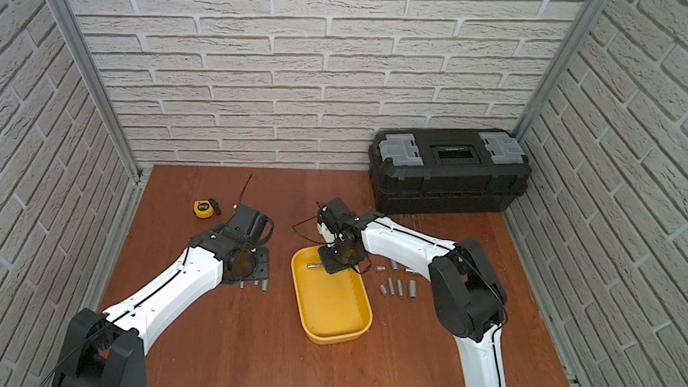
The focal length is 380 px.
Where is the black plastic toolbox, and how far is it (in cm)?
(411, 170), 100.7 cm
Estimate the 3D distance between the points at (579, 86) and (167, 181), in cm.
115.9
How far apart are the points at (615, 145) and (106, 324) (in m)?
1.004
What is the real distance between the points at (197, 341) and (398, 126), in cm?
82.0
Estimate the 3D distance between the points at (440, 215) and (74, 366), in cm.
98.6
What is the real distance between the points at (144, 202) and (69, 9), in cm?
52.9
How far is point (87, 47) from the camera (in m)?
0.934
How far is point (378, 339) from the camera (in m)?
0.895
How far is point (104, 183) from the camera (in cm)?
108.2
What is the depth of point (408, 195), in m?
1.031
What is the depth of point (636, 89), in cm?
75.0
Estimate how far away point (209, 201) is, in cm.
112.9
